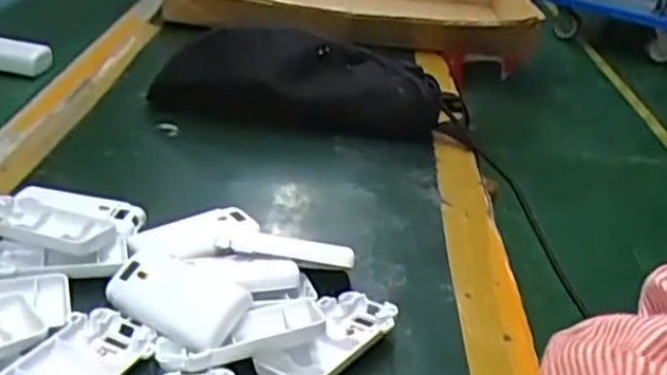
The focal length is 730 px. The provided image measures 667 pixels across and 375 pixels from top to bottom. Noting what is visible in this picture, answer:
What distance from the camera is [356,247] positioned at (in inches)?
21.43

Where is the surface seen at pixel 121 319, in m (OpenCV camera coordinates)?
(-0.127, 0.079, 0.436)

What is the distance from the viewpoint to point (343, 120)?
2.398 feet

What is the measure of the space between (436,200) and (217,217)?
196mm

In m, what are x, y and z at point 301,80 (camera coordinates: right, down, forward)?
(-0.031, -0.105, 0.719)

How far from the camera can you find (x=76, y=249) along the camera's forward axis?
1.524 ft

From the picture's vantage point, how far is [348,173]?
678 millimetres

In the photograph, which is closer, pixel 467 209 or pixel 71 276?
pixel 71 276

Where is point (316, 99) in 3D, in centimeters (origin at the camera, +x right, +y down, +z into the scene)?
(-1.7, -8.6, 72.1)

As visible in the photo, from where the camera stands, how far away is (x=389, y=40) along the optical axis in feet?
3.351

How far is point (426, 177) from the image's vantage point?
0.670 m

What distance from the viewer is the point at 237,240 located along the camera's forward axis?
48.2cm

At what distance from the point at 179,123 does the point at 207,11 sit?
0.424 m

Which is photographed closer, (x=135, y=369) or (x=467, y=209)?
(x=135, y=369)

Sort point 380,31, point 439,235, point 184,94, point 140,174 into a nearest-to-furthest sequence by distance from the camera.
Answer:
point 439,235 → point 140,174 → point 184,94 → point 380,31

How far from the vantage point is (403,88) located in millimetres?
739

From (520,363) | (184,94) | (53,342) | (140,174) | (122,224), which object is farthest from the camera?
(184,94)

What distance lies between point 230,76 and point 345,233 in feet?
0.761

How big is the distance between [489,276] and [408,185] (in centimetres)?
15.0

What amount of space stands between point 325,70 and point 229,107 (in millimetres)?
101

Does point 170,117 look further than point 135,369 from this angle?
Yes

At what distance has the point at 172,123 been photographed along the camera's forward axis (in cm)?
71.2

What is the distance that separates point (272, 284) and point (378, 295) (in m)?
0.078
